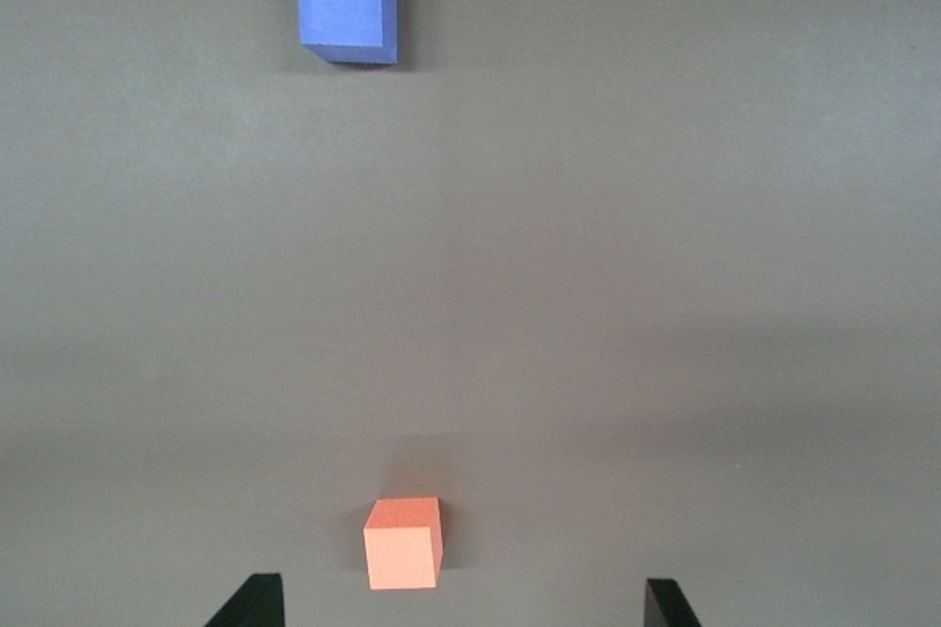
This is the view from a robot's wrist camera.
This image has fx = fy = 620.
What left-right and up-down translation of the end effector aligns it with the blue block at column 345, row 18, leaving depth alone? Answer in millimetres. 105 millimeters to the left / 276 millimeters up.
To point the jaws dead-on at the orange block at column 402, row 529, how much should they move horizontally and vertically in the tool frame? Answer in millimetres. 83 millimeters to the left / 131 millimeters down.
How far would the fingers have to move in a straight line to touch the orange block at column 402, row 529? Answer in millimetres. 406 millimeters.
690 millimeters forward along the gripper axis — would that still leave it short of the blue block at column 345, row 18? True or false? False.
